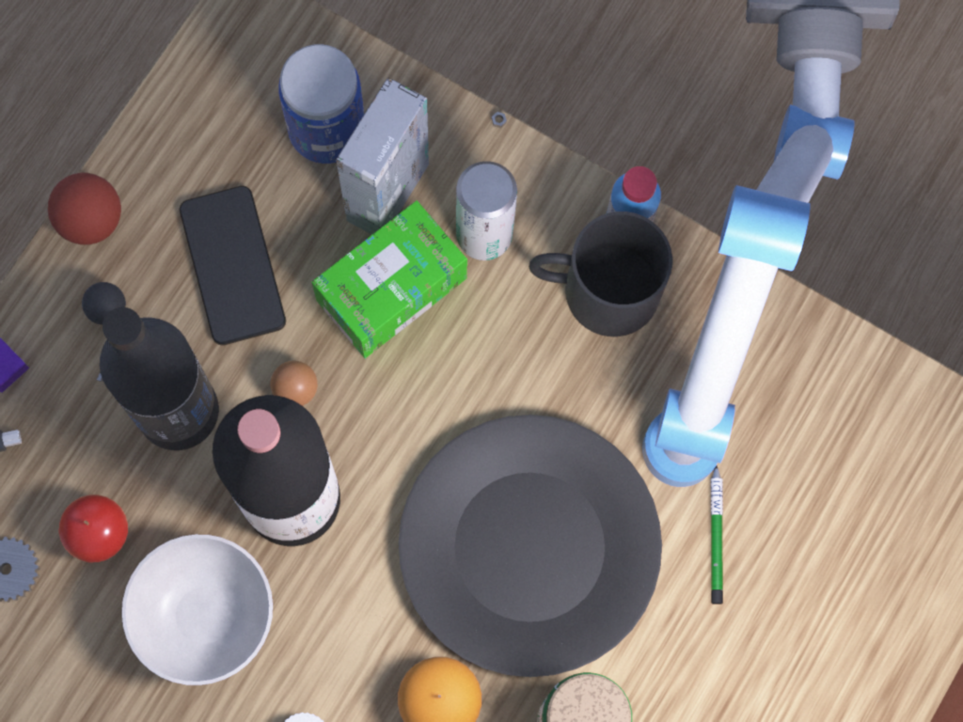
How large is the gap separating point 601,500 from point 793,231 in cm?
39.7

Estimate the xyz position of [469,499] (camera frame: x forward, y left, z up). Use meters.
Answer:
(1.706, 0.011, -0.126)

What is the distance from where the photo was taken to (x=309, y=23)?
1.819 metres

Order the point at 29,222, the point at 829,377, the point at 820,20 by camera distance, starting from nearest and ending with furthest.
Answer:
the point at 820,20 → the point at 829,377 → the point at 29,222

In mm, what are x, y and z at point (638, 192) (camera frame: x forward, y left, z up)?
(1668, -139, 150)

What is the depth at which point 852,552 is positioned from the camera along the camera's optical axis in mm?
1704

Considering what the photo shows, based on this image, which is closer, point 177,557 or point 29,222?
point 177,557

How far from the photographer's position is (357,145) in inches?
63.36

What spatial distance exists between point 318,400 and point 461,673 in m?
0.291

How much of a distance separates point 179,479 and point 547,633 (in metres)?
0.362

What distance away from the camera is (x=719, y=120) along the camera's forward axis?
248.8 cm

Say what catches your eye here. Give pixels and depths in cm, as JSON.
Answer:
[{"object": "phone", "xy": [232, 265], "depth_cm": 175.1}, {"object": "bottle", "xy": [277, 469], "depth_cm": 144.3}]

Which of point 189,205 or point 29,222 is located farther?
point 29,222

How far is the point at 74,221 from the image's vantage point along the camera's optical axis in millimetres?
1705

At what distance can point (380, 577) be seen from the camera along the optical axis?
1692 mm

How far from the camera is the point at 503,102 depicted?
2.489 m

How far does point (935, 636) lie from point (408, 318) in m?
0.556

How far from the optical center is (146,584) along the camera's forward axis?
5.442 ft
